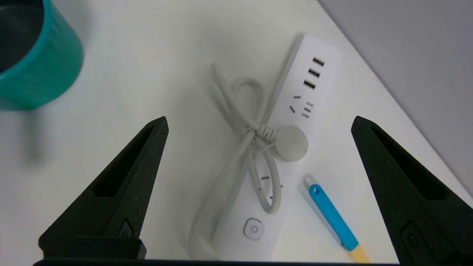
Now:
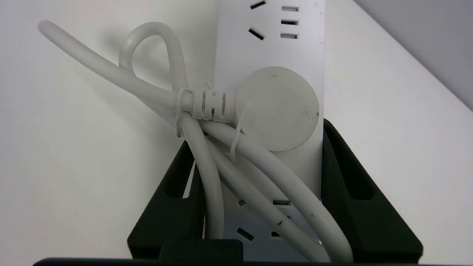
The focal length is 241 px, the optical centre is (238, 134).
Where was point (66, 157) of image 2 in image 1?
[149, 107]
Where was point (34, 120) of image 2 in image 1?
[131, 80]
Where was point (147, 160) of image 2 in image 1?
[200, 116]
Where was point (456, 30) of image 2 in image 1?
[404, 61]
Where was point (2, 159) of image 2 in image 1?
[111, 102]
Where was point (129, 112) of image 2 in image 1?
[191, 84]
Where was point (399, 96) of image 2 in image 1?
[366, 99]
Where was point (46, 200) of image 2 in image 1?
[135, 131]
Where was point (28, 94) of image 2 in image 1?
[128, 63]
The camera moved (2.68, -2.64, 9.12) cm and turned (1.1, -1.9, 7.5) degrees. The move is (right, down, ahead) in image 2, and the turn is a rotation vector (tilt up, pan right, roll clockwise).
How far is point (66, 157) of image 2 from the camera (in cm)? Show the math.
Match in image 1: (149, 107)
Lens distortion: small
Without the rotation = (149, 107) rotated by (-1.1, 1.9, -7.5) degrees = (156, 123)
Disparity in x = 156 - 66 = 90 px
Pixels from centre = 156 - 238 = -82 px
Depth = (focal length × move right - pixels from centre × move ahead) / disparity = (241 × 2.68 - (-82) × 9.12) / 90 = (645.88 - (-747.84)) / 90 = 1393.72 / 90 = 15.5 cm
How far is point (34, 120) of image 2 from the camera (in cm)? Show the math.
Match in image 1: (131, 80)
Lens distortion: small
Without the rotation = (131, 80) rotated by (-1.1, 1.9, -7.5) degrees = (135, 99)
Disparity in x = 135 - 34 = 101 px
Pixels from centre = 135 - 238 = -103 px
Depth = (focal length × move right - pixels from centre × move ahead) / disparity = (241 × 2.68 - (-103) × 9.12) / 101 = (645.88 - (-939.36)) / 101 = 1585.24 / 101 = 15.7 cm
